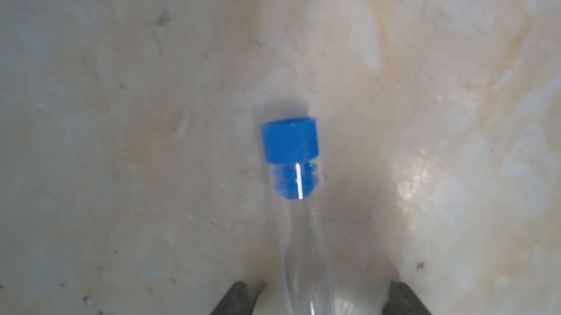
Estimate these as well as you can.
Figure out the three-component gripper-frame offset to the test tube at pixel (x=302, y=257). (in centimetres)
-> left: 0.3cm / up: 1.3cm / forward: 0.2cm
